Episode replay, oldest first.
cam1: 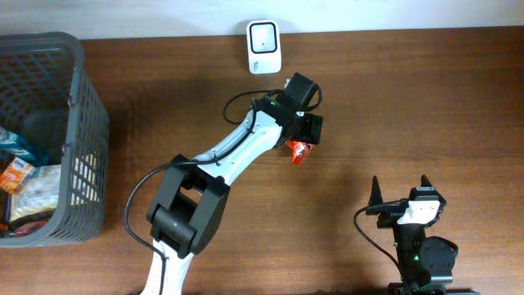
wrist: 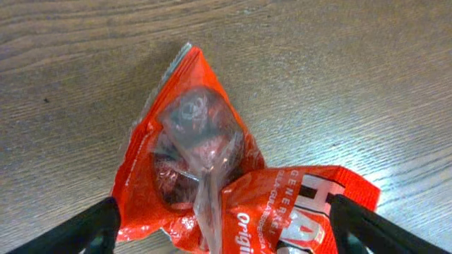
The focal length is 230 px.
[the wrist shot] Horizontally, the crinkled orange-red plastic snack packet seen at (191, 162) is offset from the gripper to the left.
